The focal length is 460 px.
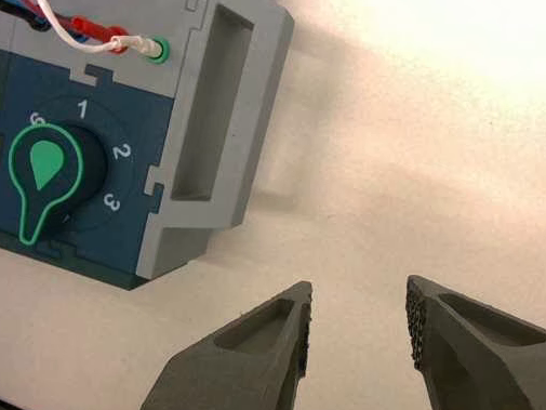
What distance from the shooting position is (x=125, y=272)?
273mm

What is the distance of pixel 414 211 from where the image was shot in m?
0.311

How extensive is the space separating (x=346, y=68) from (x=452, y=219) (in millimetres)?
127

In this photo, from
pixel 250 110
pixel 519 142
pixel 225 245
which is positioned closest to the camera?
pixel 250 110

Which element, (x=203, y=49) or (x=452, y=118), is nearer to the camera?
(x=203, y=49)

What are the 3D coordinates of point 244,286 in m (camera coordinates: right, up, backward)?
(-0.020, -0.061, -0.349)

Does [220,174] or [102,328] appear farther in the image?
[102,328]

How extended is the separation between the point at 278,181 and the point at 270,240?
4.4 cm

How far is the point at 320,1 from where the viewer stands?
1.046ft

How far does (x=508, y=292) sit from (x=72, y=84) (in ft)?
0.986

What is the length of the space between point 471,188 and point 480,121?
0.045 m

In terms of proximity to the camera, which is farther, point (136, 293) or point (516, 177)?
point (136, 293)

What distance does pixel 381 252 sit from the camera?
1.048 feet

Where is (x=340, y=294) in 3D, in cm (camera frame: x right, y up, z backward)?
(4.9, -6.5, -33.0)

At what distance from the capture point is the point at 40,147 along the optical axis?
255 mm

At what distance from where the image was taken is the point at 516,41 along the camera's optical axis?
0.285 meters

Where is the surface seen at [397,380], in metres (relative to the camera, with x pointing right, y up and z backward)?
(0.091, -0.128, -0.323)

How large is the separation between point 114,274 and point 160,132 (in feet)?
0.281

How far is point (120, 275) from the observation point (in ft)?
0.899

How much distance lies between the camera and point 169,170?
0.260 metres

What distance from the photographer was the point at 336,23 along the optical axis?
31.7 cm

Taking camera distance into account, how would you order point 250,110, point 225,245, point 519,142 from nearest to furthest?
point 250,110
point 519,142
point 225,245

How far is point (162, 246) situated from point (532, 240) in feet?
0.781
